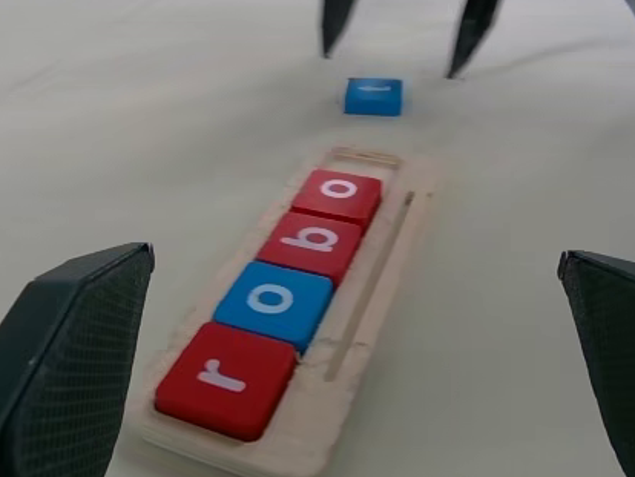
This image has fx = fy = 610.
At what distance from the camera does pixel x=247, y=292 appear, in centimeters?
18.4 cm.
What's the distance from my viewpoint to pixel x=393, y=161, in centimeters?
Close to 26.4 cm.
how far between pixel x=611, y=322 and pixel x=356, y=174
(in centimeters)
~17.6 cm
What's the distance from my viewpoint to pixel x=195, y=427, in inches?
Pixel x=195, y=427 sits about 5.9 in away.
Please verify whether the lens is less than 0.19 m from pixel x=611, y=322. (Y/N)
Y
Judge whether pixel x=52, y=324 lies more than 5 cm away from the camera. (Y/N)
Y
